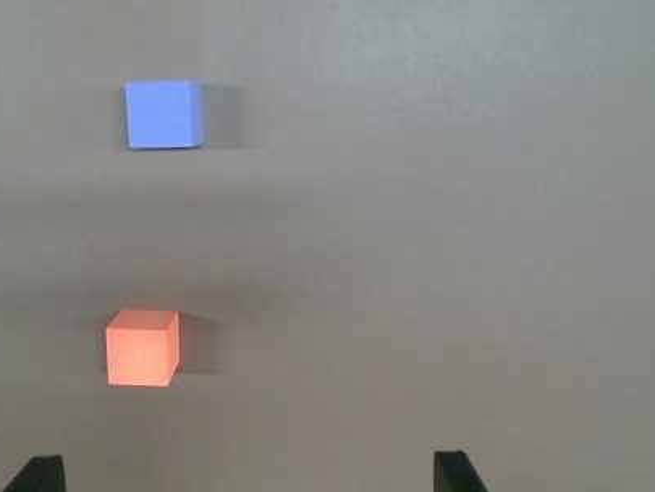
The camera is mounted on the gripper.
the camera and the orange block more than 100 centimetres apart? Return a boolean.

False

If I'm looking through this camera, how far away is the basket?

The camera can't see the basket from here.

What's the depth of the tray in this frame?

I'd need a view that shows the tray, and this one doesn't.

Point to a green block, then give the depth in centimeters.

I'd need a view that shows the green block, and this one doesn't.

